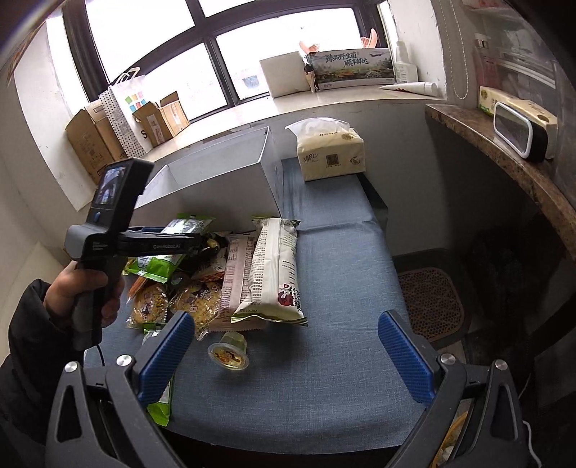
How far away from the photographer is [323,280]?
0.28m

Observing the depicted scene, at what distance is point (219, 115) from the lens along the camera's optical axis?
0.82 metres

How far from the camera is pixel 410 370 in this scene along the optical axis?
71mm

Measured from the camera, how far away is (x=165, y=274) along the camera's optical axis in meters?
0.24

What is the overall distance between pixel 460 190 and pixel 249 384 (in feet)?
2.69

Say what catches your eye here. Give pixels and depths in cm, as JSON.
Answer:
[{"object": "blue cushion", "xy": [324, 360], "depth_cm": 21.1}]

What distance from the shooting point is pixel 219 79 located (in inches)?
31.23

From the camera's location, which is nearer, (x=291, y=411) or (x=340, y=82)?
(x=291, y=411)

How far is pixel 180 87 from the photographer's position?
82.5 centimetres

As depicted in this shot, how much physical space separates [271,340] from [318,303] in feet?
0.23

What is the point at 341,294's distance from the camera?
260mm

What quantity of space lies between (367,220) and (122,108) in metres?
1.03

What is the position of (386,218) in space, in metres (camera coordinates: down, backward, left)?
(-0.103, -0.680, -0.341)

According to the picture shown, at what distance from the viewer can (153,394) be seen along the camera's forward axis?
6.1cm

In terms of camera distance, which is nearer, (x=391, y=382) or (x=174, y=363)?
(x=174, y=363)

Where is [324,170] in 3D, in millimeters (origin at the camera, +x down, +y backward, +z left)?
(-160, -430, -82)

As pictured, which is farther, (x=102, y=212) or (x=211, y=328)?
(x=211, y=328)

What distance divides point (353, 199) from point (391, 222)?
409 mm
